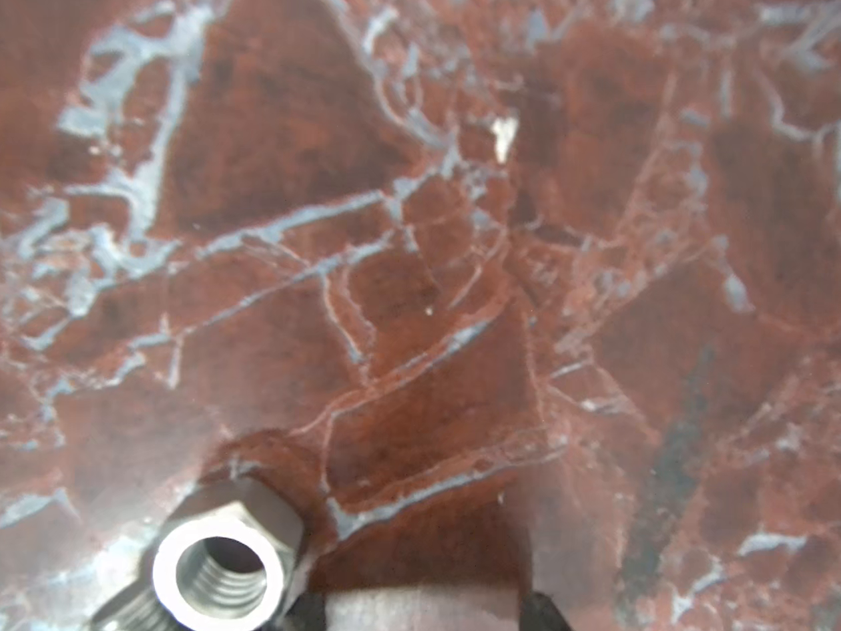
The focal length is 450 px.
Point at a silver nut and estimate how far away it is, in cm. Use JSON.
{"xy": [225, 557], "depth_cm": 9.2}
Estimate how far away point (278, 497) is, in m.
0.090
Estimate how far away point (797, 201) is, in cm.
8.3
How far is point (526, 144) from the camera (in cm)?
7.9
